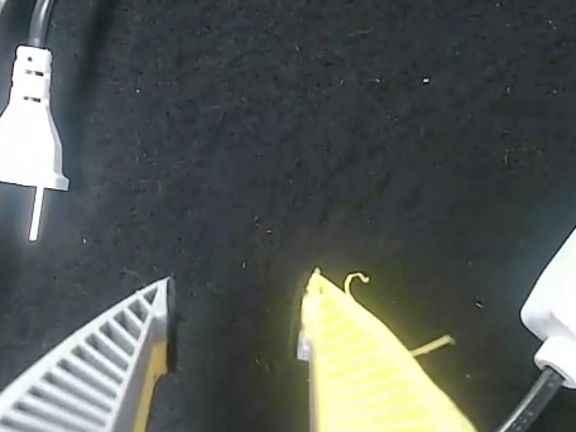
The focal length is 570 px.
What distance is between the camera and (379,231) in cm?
16.8

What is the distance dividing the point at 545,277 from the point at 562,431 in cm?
4.0

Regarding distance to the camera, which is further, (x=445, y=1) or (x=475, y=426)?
(x=445, y=1)

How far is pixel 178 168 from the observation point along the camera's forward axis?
16.7 cm

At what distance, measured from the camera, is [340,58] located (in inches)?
7.19

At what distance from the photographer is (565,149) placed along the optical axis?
0.181m

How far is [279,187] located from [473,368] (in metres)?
0.072

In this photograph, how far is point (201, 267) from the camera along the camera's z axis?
6.29 inches

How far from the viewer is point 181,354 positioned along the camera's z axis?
15.3cm

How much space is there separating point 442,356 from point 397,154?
59 mm

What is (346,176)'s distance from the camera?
17.2 cm

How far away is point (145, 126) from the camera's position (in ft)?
0.556

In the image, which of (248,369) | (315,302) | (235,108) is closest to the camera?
(315,302)

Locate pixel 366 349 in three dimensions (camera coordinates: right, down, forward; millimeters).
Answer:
(14, 24, 105)

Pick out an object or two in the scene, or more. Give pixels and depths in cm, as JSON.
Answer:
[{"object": "loose white two-prong plug", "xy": [20, 157], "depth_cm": 14.7}]

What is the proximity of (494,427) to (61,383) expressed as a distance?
0.117 metres

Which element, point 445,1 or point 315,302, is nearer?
point 315,302

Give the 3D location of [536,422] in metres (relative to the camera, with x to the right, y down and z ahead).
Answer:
(0.065, 0.054, 0.159)
